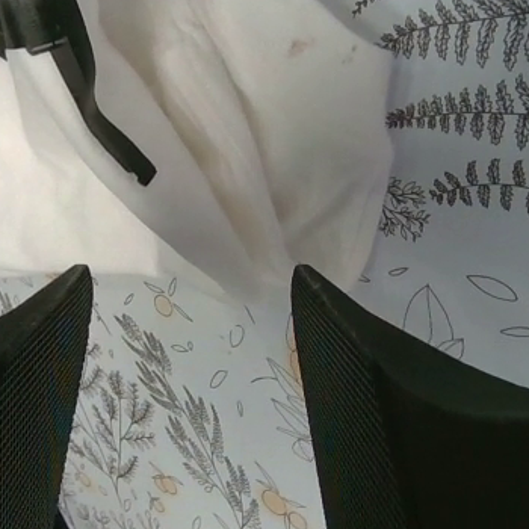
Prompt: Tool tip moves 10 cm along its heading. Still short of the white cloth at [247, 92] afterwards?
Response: No

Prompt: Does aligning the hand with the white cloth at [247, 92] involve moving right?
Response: Yes

